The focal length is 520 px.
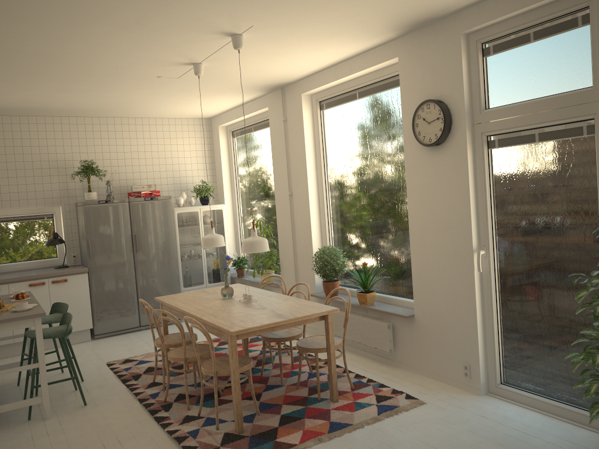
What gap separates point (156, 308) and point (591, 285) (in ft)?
17.9

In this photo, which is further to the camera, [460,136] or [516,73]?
[460,136]

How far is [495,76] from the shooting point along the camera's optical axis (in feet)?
12.3

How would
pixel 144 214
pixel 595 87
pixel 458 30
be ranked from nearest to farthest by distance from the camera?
pixel 595 87, pixel 458 30, pixel 144 214

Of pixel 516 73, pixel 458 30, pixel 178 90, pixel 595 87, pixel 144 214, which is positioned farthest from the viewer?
pixel 144 214

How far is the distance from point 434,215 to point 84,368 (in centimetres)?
391

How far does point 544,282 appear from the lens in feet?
11.7

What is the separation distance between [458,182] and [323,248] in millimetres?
1863

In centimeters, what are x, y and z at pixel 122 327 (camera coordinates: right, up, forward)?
(-229, -139, 672)

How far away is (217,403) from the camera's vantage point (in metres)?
3.73

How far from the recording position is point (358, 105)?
5.18m

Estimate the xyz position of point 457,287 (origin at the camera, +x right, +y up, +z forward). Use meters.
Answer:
(1.24, -0.53, 4.09)

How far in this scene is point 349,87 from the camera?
5.24 meters

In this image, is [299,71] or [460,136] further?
[299,71]

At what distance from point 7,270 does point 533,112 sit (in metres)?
6.28

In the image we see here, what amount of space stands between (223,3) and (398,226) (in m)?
2.54

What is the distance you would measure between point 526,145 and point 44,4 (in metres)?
3.25

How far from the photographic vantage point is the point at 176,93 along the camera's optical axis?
5.94 metres

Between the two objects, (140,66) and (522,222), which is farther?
(140,66)

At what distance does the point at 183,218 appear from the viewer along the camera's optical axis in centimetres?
721

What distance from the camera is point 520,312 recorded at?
12.3ft

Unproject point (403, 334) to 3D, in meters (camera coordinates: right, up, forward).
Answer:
(0.94, -1.02, 4.66)

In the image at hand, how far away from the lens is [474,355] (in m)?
4.00
